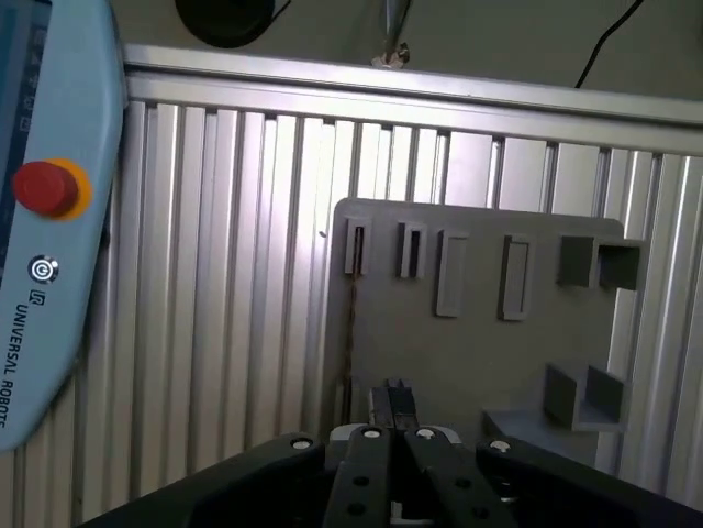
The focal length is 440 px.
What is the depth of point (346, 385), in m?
0.299
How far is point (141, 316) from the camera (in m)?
0.300
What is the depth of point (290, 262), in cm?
30.3
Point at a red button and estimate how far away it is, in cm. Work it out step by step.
Position in the image: (45, 187)
Endpoints: (45, 162), (45, 215)
Size in pixels = 215 − 162 = 53 px
Real size ≈ 2.9 cm
Distance from the camera = focal length × real size ÷ size in pixels = 440 × 2.9 ÷ 53 = 24.1 cm
